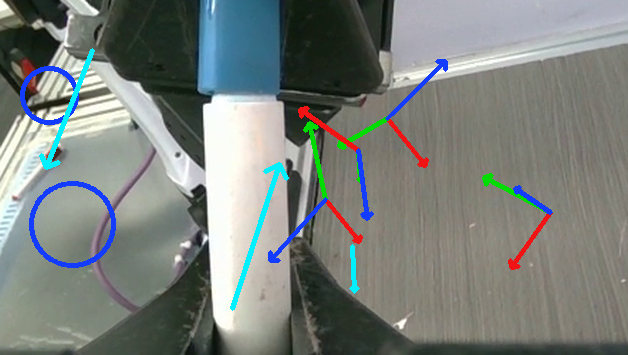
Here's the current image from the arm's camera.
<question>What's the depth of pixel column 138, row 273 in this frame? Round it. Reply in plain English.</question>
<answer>The camera is 28 inches from pixel column 138, row 273.</answer>
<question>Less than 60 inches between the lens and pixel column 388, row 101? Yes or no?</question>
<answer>Yes</answer>
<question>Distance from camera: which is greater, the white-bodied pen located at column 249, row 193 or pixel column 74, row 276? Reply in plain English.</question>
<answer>The farther one is pixel column 74, row 276.</answer>
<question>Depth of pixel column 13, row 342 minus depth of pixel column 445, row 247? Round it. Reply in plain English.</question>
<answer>4 inches.</answer>
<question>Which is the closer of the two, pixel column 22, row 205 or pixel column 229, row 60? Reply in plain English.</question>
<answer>Pretty sure it's pixel column 229, row 60.</answer>
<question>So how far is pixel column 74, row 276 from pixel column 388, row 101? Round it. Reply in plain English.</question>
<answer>Approximately 18 inches.</answer>
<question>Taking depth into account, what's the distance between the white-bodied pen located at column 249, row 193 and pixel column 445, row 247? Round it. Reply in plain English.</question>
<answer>That's roughly 21 inches.</answer>
